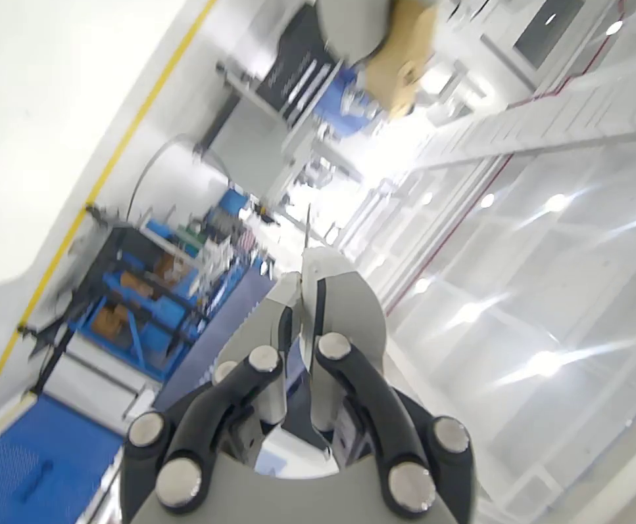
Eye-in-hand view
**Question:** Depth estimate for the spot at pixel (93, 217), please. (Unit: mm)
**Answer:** 1766 millimetres

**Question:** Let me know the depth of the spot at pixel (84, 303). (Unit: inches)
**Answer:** 81.6 inches

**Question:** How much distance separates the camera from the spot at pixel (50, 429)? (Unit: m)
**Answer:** 2.258 metres

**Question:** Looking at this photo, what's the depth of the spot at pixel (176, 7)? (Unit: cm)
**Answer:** 42.4 centimetres

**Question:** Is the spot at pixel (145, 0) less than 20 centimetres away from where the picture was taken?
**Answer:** No

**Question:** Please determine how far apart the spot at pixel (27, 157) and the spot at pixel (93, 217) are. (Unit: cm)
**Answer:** 172.8 centimetres

